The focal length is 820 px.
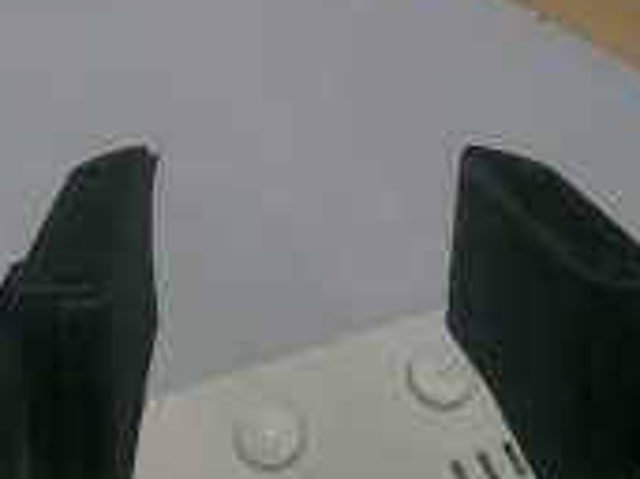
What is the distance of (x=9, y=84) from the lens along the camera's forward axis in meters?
0.275

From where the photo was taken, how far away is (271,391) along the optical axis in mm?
187

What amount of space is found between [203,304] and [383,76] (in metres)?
0.115

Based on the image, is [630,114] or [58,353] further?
[630,114]

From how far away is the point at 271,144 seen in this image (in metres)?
0.273

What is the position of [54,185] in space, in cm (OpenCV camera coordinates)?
(-8.5, -1.7, 25.3)

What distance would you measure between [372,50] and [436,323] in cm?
13.7

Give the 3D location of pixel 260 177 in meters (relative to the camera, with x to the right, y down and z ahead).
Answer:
(-0.020, -0.020, 0.264)

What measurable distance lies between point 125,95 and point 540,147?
0.472 feet

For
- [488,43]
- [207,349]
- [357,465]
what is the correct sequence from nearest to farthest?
[357,465], [207,349], [488,43]

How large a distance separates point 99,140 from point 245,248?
0.213 feet

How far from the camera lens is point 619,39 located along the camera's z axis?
350 mm

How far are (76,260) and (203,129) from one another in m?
0.205

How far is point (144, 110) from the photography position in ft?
0.904

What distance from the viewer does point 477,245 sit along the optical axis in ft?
0.320

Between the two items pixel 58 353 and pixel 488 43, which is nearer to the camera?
pixel 58 353

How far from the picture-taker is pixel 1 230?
0.788 ft

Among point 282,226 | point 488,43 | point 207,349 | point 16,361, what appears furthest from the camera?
point 488,43

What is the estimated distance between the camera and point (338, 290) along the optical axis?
243 millimetres

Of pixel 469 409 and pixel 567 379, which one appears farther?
pixel 469 409

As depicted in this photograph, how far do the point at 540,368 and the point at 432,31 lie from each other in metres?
0.249

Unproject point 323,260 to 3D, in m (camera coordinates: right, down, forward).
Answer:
(0.000, 0.006, 0.248)

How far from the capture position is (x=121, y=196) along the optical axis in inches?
3.35
